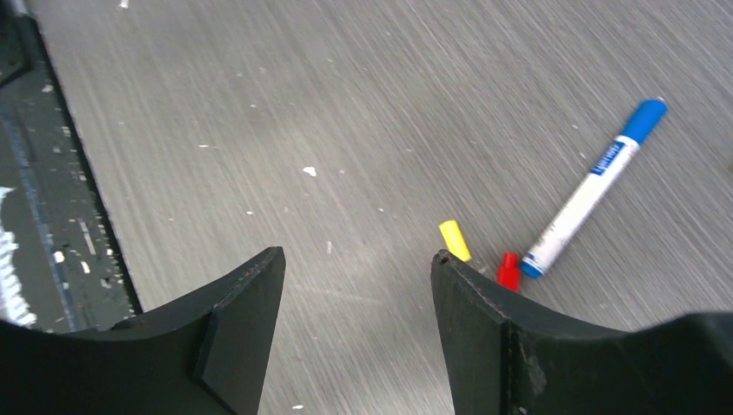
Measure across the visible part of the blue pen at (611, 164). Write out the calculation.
Real span ~ 14.5 cm
Endpoints: (527, 274), (661, 99)
Span in pixels = sqrt((661 - 527)**2 + (274 - 99)**2) = 220 px
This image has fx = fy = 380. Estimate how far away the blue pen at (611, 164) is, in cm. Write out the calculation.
Depth = focal length * real span / span in pixels = 380 * 14.5 / 220 = 25.0 cm
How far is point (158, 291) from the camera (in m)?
0.324
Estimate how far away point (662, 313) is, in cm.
23.9
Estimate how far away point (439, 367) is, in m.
0.265
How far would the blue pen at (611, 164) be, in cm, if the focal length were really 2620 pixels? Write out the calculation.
Depth = focal length * real span / span in pixels = 2620 * 14.5 / 220 = 172.7 cm
